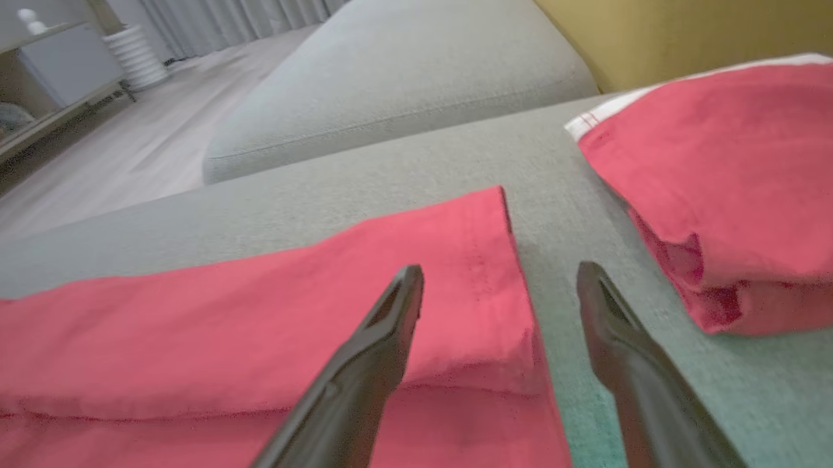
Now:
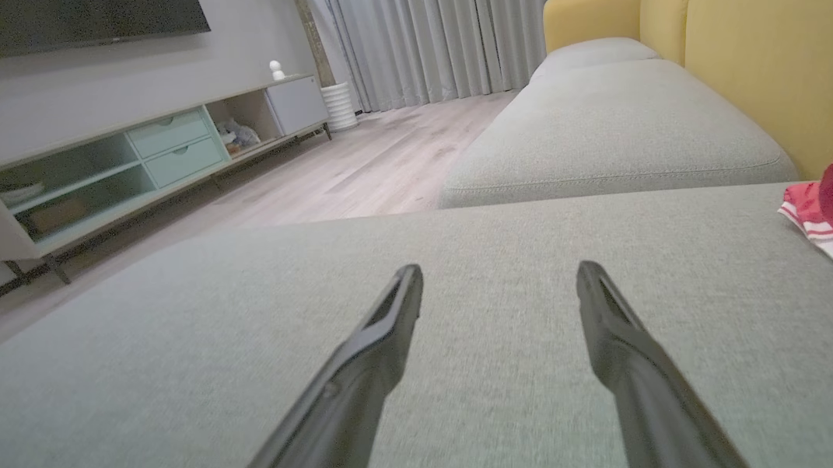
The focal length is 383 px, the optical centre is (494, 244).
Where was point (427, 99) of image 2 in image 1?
[253, 34]
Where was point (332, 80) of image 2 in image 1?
[119, 24]
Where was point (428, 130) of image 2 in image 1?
[257, 73]
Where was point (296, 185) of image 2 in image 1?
[92, 168]
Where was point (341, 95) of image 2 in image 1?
[136, 42]
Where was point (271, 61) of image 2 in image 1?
[20, 10]
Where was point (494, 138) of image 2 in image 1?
[271, 82]
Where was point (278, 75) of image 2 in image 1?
[36, 28]
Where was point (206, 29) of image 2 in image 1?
out of view
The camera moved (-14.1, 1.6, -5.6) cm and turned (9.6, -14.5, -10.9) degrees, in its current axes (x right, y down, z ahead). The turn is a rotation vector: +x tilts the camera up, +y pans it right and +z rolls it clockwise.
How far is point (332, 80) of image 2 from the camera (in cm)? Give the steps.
In image 1: (119, 24)
Lens distortion: too large to triangulate
Depth ≈ 318.4 cm
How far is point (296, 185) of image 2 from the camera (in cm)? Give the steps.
In image 1: (92, 168)
Lens distortion: too large to triangulate
Depth ≈ 203.3 cm
